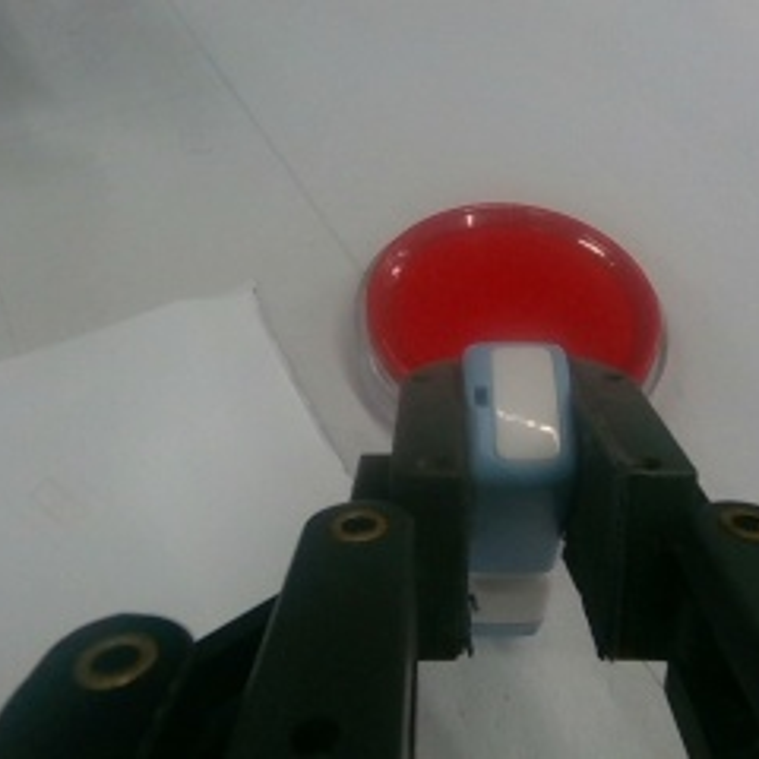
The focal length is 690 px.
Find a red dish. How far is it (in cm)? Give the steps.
Pixel: (501, 273)
Opposite edges: (365, 291), (656, 295)
Size in the image = √((656 − 365)² + (295 − 291)²) = 291 px
Actual size ≈ 7.5 cm
Depth = focal length × actual size / size in the image = 690 × 7.5 / 291 = 17.8 cm
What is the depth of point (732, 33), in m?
0.301
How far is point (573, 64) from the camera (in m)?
0.277
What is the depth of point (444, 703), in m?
0.133
